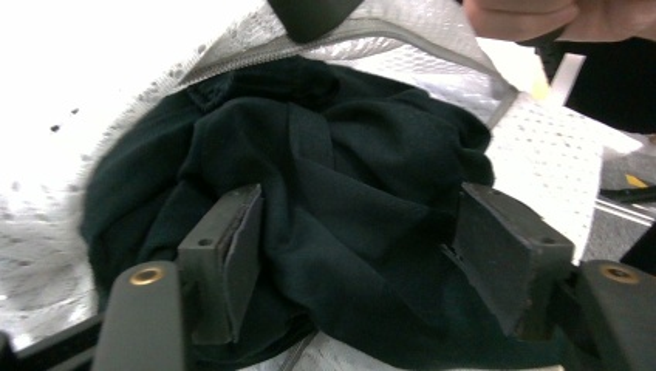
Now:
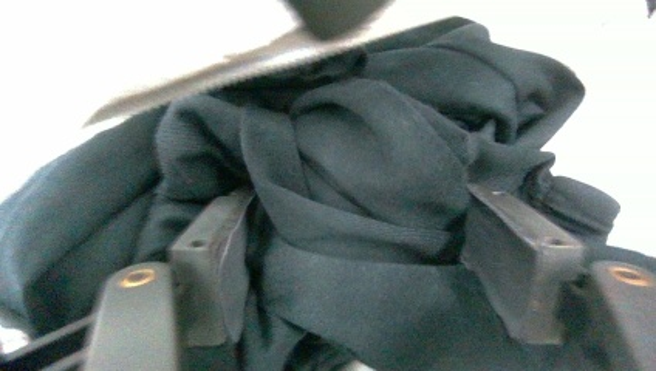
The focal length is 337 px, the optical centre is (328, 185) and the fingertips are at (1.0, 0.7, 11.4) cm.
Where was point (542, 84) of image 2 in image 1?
[461, 127]
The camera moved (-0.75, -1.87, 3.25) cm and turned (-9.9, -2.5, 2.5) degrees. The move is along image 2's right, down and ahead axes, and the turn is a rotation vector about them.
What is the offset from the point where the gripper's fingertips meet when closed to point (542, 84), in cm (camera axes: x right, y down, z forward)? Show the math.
In image 1: (461, 127)
Lens distortion: small
Without the rotation = (461, 127) rotated by (9.9, 2.5, -2.5) degrees = (481, 56)
Shift in x = 481 - 542 = -61 px
Pixels from centre = 481 - 328 = 153 px
Depth = (focal length * move right - pixels from centre * move ahead) / shift = (337 * (-0.75) - 153 * 3.25) / (-61) = (-252.75 - 497.25) / (-61) = -750 / (-61) = 12.3 cm
Right of the camera = (x - centre x) * depth / focal length = (542 - 328) * 12.3 / 337 = 7.8 cm
Down from the camera = (y - centre y) * depth / focal length = (84 - 185) * 12.3 / 337 = -3.7 cm
From the fingertips = (right, down, depth) - fingertips = (7.8, -3.7, 12.3) - (1.0, 0.7, 11.4) = (6.8, -4.4, 0.9) cm
Is that point where the fingertips would close? no
